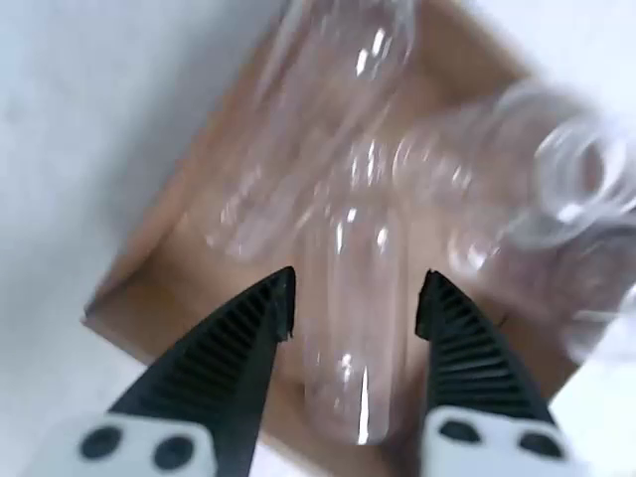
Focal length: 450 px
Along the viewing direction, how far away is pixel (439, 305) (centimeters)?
Maybe 11.8 centimeters.
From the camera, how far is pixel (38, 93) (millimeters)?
190 millimeters, roughly.
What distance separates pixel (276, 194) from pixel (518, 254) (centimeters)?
Estimated: 11.8 centimeters.
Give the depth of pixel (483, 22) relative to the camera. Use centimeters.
Around 19.3 centimeters.
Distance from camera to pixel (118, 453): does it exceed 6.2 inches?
nope
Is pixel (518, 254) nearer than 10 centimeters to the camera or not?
nope
